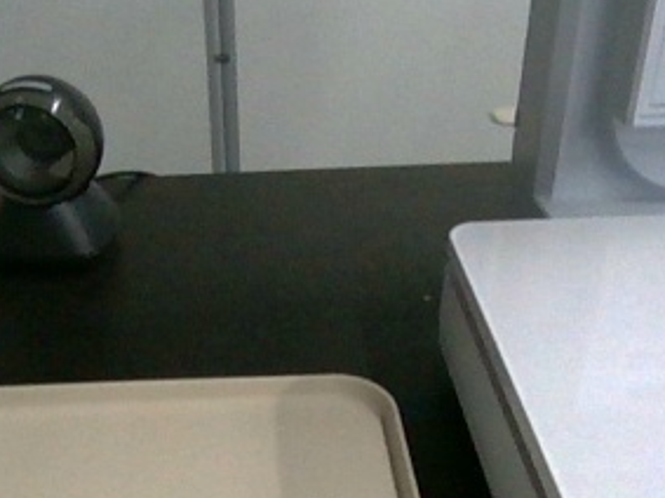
Q1. Identify whichever of the spot at (534,76) and the spot at (306,442) lies farther from the camera. Answer in JSON.
A1. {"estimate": "spot at (534,76)"}

Q2. How far does the camera sit from the spot at (348,261) in centimeters? Answer in JSON.
A2. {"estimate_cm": 69.2}

Q3. In this picture, how far from the camera is the spot at (276,431) in centimeters? Answer in JSON.
A3. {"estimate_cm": 51.6}

Q4. Please report the distance between the lens and the spot at (74,158). Measure in centimeters. Answer in JSON.
A4. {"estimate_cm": 65.8}

Q5. Can you tell how far the spot at (5,449) is from the camera in centimeters? Answer in JSON.
A5. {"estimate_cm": 50.3}

Q6. what is distance of the spot at (62,177) to the camera
Measure in centimeters. Answer in JSON.
A6. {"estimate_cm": 66.3}

Q7. distance the spot at (276,431) and the spot at (306,442)
Measure in centimeters. Answer in JSON.
A7. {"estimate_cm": 1.9}

